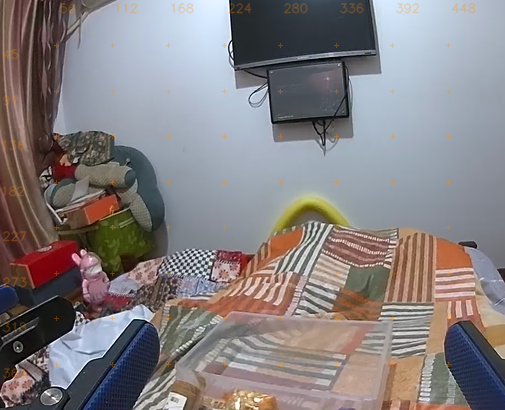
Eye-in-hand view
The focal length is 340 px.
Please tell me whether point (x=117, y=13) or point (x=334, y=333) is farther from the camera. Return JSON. {"estimate": "point (x=117, y=13)"}
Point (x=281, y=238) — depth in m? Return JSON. {"estimate_m": 1.1}
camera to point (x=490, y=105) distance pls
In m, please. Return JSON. {"estimate_m": 1.4}
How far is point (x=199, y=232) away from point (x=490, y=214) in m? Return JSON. {"estimate_m": 1.7}
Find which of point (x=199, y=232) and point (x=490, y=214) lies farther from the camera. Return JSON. {"estimate": "point (x=199, y=232)"}
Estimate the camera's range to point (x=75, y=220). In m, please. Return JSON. {"estimate_m": 1.6}
